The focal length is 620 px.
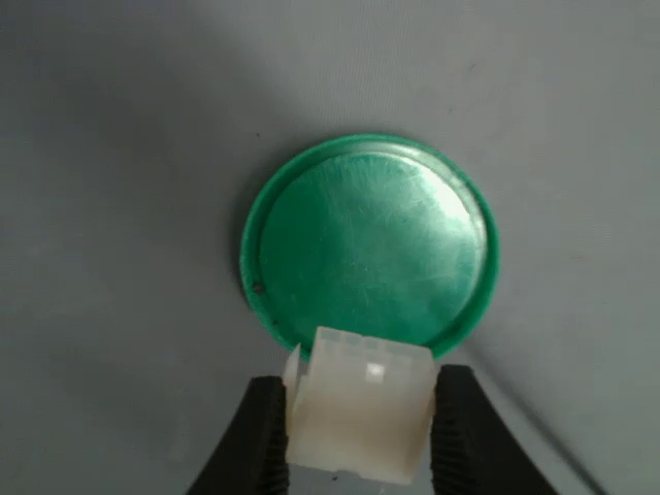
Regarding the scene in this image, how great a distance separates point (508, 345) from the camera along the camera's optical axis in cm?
23.2

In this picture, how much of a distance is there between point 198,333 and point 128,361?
1.11 inches

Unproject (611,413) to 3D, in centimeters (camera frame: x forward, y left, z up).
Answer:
(24.2, -10.7, -6.3)

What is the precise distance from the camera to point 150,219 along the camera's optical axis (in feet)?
0.698

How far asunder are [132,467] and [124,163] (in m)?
0.121

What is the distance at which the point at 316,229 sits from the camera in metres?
0.211

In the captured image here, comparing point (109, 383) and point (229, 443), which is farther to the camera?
point (109, 383)

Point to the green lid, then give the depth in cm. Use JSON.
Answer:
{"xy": [371, 245], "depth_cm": 21.4}

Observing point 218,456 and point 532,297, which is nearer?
point 218,456

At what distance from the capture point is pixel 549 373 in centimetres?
23.6

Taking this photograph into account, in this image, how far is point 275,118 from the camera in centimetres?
20.3

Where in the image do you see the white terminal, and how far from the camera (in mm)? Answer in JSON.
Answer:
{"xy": [358, 415], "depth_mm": 117}

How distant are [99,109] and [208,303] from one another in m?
0.074

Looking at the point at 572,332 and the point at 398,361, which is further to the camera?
the point at 572,332

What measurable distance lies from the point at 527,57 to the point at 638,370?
0.406ft

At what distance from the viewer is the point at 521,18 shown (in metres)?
0.196

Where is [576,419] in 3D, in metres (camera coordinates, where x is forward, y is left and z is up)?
(0.242, -0.095, -0.066)

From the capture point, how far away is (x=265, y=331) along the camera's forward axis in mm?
228

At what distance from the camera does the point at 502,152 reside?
208 mm
